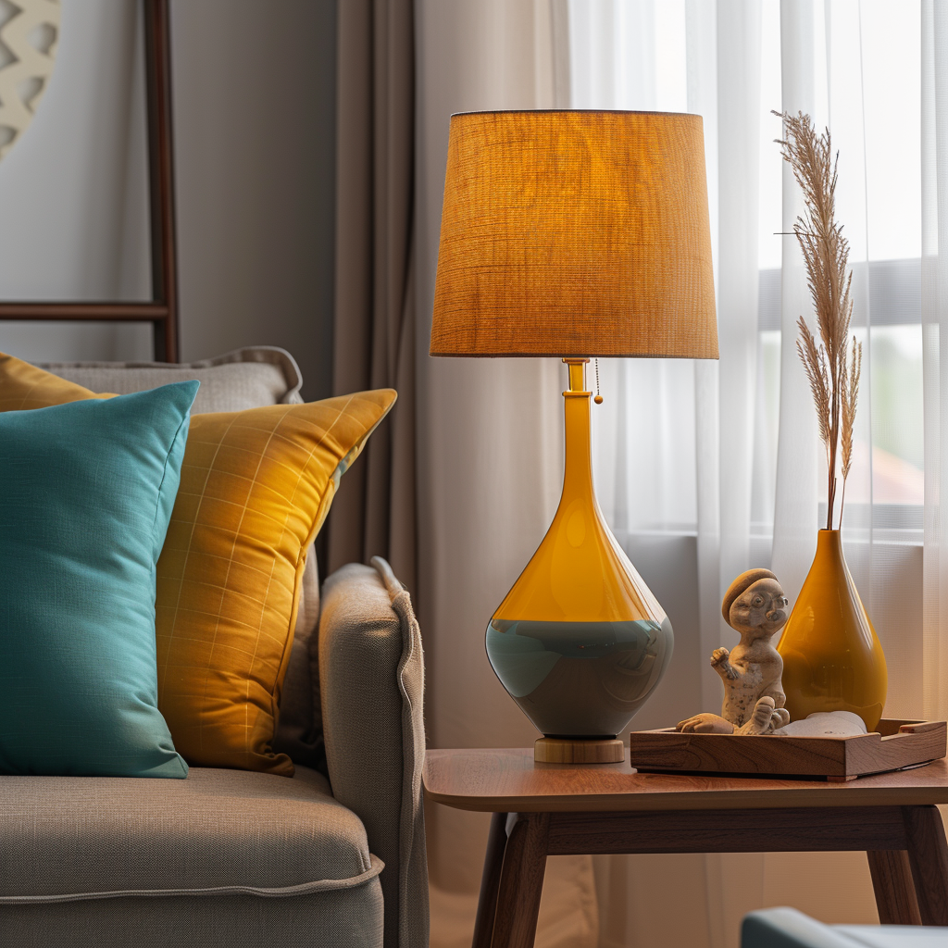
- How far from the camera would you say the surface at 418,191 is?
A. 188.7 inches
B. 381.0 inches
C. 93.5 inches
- C. 93.5 inches
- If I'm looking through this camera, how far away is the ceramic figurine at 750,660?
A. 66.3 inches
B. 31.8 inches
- A. 66.3 inches
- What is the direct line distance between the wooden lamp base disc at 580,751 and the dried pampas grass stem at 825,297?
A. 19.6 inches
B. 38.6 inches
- A. 19.6 inches
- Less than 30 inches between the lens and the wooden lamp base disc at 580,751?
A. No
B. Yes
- A. No
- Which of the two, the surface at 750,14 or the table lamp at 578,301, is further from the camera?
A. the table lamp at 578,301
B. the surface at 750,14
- B. the surface at 750,14
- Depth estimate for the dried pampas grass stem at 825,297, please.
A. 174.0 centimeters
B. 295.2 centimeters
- A. 174.0 centimeters
